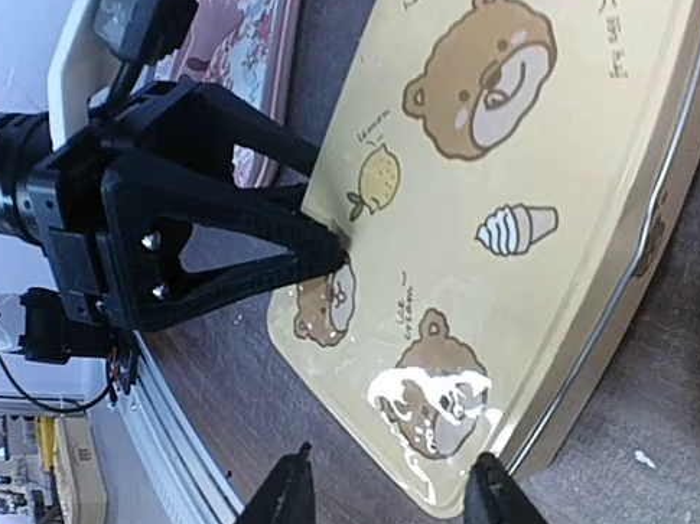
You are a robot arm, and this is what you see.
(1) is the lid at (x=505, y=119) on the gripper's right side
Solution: Yep.
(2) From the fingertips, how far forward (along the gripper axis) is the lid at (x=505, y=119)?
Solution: 6.5 cm.
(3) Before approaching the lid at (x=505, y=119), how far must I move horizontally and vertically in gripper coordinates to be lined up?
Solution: Right by 3.2 cm, up by 5.9 cm.
